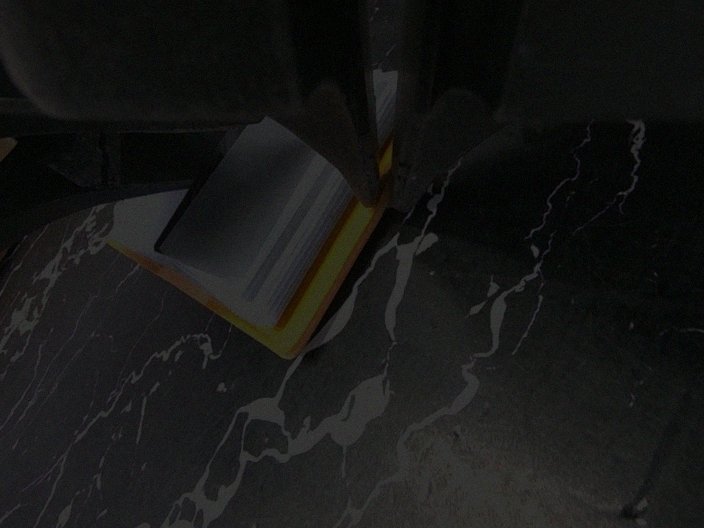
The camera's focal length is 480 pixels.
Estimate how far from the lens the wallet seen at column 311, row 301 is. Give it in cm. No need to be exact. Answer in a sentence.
Seen from the camera, the wallet seen at column 311, row 301 lies at a depth of 15 centimetres.
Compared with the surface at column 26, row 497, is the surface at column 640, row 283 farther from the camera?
No
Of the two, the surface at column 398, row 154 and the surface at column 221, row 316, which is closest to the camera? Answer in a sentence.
Looking at the surface at column 398, row 154 and the surface at column 221, row 316, the camera sits closer to the surface at column 398, row 154.
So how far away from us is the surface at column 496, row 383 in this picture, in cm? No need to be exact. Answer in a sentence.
The scene depth at the surface at column 496, row 383 is 11 centimetres.
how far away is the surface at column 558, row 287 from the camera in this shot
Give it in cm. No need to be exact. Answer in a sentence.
The depth of the surface at column 558, row 287 is 11 centimetres.
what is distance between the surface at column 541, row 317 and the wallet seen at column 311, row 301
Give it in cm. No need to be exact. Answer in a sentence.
The 3D distance between the surface at column 541, row 317 and the wallet seen at column 311, row 301 comes to 7 centimetres.
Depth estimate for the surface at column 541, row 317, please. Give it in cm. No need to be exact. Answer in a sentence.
Relative to the camera, the surface at column 541, row 317 sits at a depth of 11 centimetres.
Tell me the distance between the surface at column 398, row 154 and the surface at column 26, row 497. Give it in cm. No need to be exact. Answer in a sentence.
Going straight from the surface at column 398, row 154 to the surface at column 26, row 497 covers 21 centimetres.
